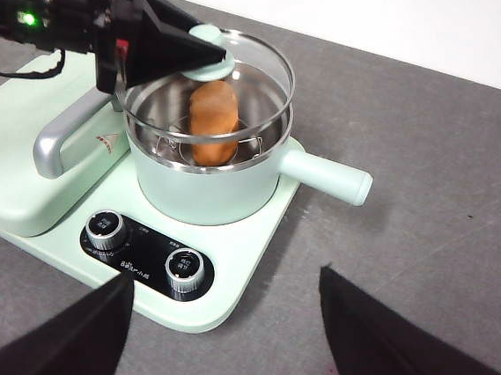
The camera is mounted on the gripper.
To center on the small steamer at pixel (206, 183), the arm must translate left.
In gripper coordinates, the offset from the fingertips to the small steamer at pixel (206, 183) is 1.7 cm left, 4.7 cm down and 20.9 cm forward.
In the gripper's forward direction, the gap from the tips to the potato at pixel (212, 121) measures 25.5 cm.
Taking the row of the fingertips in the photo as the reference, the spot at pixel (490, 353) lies below it.
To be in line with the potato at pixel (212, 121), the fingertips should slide 1.3 cm left.
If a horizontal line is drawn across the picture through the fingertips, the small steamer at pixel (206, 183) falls above it.
